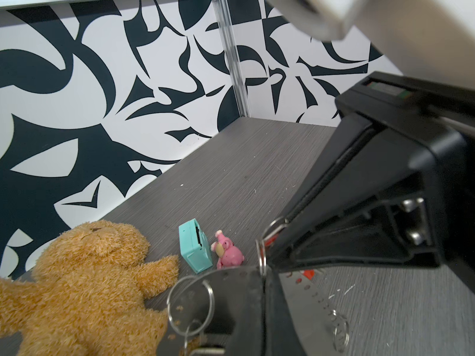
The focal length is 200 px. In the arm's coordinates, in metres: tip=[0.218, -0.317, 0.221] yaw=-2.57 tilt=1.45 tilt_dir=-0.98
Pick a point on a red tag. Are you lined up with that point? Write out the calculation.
Red tag: at (271, 239)
Spot straight below the gripper: below the picture
Offset right in the picture ~ 0.008 m
Offset up in the picture ~ 0.016 m
Picture right, in the arm's axes = (cos(yaw), sin(yaw)) = (cos(-2.57), sin(-2.57)) = (-0.841, -0.541)
Picture up, in the arm's axes = (-sin(yaw), cos(yaw)) = (0.541, -0.841)
Move = offset right * picture right + offset up * picture up = 0.008 * (-0.841, -0.541) + 0.016 * (0.541, -0.841) = (0.002, -0.018) m
Target = tip + move = (0.218, -0.317) + (0.002, -0.018) = (0.220, -0.335) m
Distance to move = sqrt(0.002**2 + (-0.018)**2) = 0.018 m
Lined up (within 0.02 m)? 0.018 < 0.02, so yes
